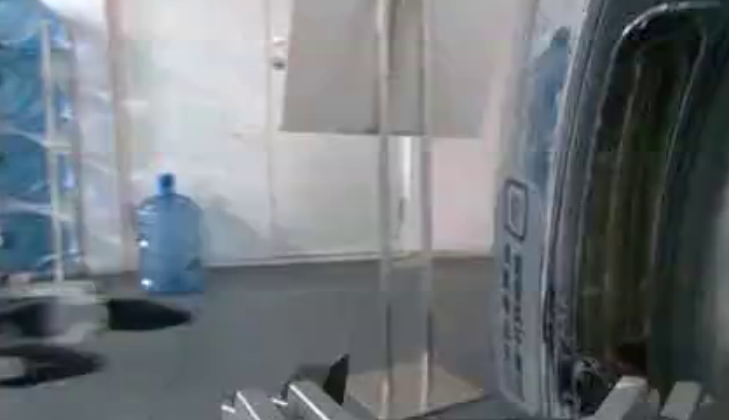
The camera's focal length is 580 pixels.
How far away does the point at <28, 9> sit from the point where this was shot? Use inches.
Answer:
The depth is 92.5 inches.
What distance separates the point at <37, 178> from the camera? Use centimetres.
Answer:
About 236.5 centimetres from the camera.
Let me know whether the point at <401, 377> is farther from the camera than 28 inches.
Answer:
yep
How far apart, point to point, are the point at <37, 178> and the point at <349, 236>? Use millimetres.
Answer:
approx 1471 millimetres
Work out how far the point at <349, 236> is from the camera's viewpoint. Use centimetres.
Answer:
Maybe 322.2 centimetres.
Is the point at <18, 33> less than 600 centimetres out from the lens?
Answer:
yep
